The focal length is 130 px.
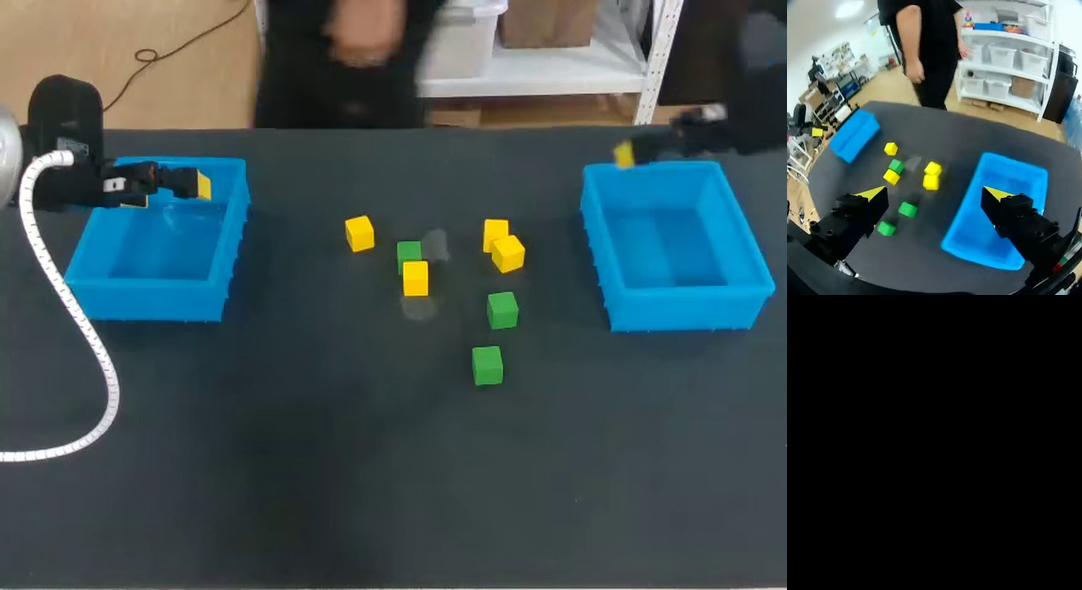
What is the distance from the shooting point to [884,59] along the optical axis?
144.11 inches

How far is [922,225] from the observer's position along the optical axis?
0.922ft

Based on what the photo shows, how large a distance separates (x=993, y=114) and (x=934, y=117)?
120.8cm

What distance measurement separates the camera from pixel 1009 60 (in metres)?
0.908

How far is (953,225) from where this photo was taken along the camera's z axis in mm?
210

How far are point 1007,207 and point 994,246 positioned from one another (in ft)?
0.804

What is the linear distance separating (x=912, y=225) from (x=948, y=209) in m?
0.103

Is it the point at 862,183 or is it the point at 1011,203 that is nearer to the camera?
the point at 1011,203

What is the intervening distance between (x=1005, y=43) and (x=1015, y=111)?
2.850 ft

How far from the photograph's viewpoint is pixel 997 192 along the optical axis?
0.095 metres

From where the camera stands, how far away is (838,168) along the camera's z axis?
18.45 inches

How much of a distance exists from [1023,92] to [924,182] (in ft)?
5.187

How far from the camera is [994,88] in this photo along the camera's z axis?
4.093ft

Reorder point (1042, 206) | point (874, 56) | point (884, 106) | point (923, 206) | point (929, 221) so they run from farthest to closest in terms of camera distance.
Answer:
point (874, 56) → point (884, 106) → point (923, 206) → point (929, 221) → point (1042, 206)

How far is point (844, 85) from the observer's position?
312.1cm

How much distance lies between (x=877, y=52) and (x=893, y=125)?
489.2 cm

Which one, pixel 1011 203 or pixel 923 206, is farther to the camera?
pixel 923 206

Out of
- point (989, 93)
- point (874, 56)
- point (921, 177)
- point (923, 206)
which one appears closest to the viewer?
point (923, 206)

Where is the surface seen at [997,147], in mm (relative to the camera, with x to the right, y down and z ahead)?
(190, 0, 358)

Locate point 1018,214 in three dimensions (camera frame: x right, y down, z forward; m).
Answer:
(0.051, 0.042, 0.060)

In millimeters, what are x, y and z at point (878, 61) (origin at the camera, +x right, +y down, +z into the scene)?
(-2211, -3294, 3852)

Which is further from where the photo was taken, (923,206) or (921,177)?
(921,177)

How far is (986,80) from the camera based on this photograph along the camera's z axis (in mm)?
1227
